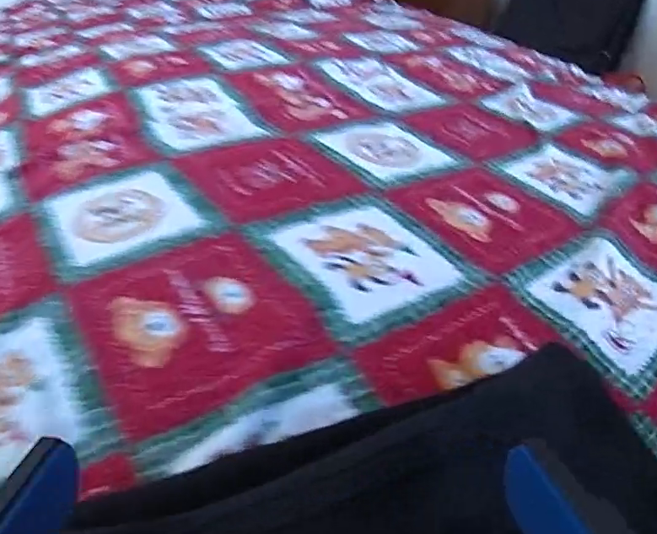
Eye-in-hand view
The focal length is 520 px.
How far from the camera would you say the spot at pixel x=45, y=511 is in cm? Approximately 7.8 centimetres
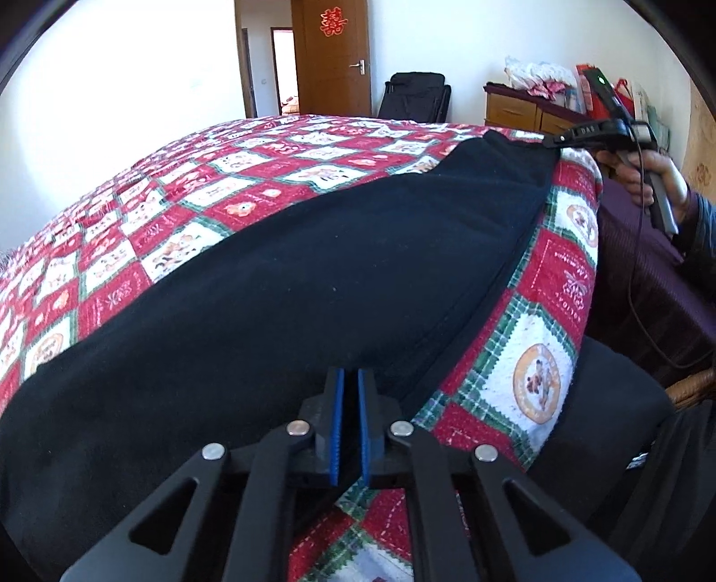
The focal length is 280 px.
How far from the camera would you say the spot at pixel x=435, y=102 is in cm? Approximately 161.7 centimetres
